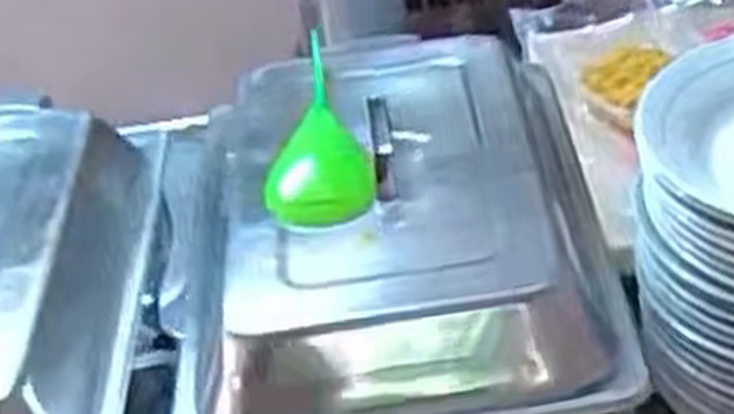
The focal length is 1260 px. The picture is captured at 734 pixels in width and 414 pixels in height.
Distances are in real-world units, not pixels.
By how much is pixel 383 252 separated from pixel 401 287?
0.042m

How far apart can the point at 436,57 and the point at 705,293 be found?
0.846ft

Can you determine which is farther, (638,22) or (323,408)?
(638,22)

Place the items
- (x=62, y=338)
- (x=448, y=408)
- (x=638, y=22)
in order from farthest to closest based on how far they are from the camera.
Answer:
(x=638, y=22)
(x=62, y=338)
(x=448, y=408)

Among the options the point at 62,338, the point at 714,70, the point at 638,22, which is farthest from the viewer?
the point at 638,22

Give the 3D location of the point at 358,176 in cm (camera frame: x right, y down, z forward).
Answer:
(-0.5, -2.0, 80.5)

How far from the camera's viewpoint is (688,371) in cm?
80.4

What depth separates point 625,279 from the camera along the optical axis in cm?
96.6

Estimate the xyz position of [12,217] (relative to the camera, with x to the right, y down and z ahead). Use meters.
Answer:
(-0.221, 0.006, 0.811)

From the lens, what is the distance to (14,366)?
0.702 meters

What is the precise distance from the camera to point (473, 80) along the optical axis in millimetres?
875

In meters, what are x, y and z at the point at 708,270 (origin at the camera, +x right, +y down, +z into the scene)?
(0.209, 0.039, 0.761)

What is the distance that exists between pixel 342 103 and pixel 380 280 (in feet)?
0.735

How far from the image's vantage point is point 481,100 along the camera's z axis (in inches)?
35.22

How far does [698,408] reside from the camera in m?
0.816

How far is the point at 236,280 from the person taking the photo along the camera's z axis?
2.389 ft

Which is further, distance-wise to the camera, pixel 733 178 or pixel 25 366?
pixel 733 178

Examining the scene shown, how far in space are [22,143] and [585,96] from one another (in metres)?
0.544

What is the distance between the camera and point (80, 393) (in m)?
0.733

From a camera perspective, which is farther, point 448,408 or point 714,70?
point 714,70

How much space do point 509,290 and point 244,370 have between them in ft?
0.496

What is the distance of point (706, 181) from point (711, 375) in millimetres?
140

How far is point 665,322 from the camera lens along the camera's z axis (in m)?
0.798
